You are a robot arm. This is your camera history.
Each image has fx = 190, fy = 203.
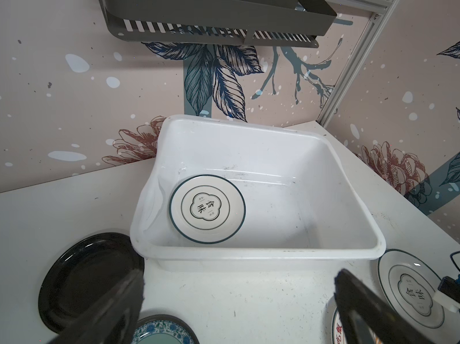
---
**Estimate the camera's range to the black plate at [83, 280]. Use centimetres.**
35.1 cm

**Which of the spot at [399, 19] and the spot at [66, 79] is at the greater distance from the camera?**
The spot at [399, 19]

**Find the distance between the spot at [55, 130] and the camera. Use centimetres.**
42.0 cm

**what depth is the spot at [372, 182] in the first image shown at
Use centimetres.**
65.4 cm

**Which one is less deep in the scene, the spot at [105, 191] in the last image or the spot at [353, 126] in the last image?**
The spot at [105, 191] in the last image

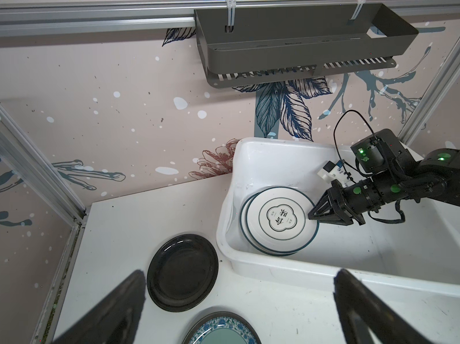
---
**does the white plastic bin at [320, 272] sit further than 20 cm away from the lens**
Yes

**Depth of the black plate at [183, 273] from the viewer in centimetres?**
43.5 cm

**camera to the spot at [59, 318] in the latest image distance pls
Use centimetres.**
39.4 cm

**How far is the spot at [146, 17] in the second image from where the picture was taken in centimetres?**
33.7 cm

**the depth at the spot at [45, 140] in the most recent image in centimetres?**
45.4 cm

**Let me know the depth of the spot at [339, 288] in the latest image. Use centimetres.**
8.9 cm

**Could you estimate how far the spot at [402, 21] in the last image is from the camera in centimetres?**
35.8 cm

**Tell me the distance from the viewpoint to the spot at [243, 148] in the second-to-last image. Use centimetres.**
52.6 cm

